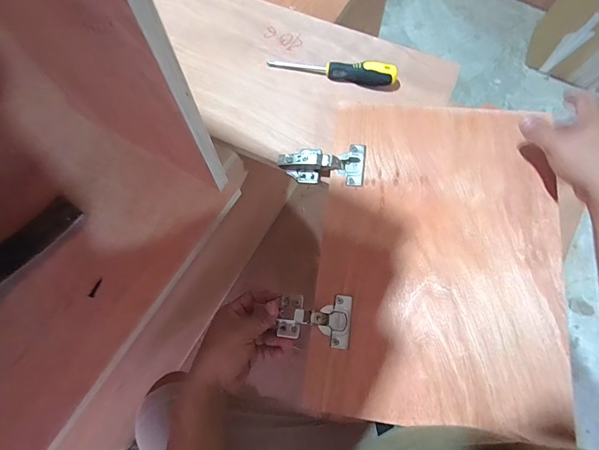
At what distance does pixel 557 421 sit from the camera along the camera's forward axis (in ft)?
1.195

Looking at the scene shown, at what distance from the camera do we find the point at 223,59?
0.573 metres

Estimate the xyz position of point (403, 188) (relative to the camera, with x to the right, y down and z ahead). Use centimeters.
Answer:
(13.8, -4.9, 45.9)

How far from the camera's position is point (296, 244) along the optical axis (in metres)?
0.963

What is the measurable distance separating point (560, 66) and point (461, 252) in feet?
4.095

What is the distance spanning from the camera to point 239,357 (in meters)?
0.395

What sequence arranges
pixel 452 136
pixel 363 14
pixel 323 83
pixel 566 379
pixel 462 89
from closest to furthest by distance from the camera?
1. pixel 566 379
2. pixel 452 136
3. pixel 323 83
4. pixel 363 14
5. pixel 462 89

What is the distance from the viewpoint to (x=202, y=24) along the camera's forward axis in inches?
23.69

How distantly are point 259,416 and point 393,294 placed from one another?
10.40 inches

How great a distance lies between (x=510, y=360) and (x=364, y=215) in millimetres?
233

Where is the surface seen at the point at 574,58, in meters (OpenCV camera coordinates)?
(0.945, -0.572, 1.189)

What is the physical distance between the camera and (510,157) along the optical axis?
0.460 m

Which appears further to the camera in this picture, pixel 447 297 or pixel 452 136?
pixel 452 136

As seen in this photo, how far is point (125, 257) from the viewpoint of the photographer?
0.456 m

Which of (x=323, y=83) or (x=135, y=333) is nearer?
(x=135, y=333)

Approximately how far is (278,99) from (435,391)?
45.8 centimetres

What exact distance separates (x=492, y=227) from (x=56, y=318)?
54.8 cm

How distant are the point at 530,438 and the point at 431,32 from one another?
1.409 meters

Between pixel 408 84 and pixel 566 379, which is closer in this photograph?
pixel 566 379

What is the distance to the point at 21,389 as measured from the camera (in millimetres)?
401

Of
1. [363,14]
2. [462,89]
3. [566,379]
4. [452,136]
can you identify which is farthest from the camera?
[462,89]

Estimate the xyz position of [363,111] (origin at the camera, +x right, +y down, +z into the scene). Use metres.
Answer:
(0.092, -0.165, 0.501)

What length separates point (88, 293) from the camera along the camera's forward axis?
0.435m
